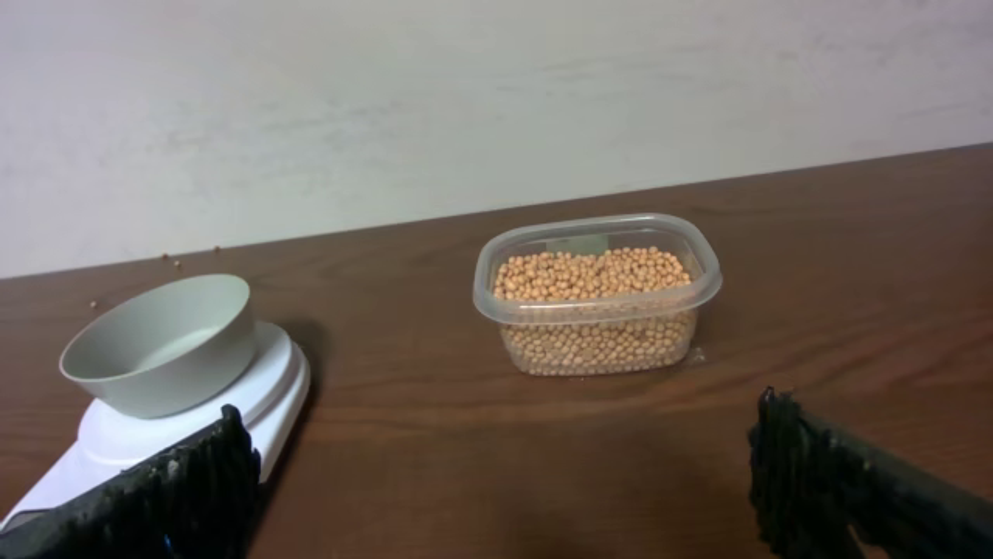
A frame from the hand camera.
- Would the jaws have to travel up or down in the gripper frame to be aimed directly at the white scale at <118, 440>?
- down
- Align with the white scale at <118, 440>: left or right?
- left
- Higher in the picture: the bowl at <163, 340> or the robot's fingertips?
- the bowl at <163, 340>
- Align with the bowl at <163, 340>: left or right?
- left
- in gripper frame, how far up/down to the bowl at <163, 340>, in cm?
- down: 13.3 centimetres
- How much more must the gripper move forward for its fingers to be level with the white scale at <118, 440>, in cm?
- 17.5 centimetres
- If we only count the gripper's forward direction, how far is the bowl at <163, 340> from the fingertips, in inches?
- 10.1 inches
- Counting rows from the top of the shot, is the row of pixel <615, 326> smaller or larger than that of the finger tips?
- smaller
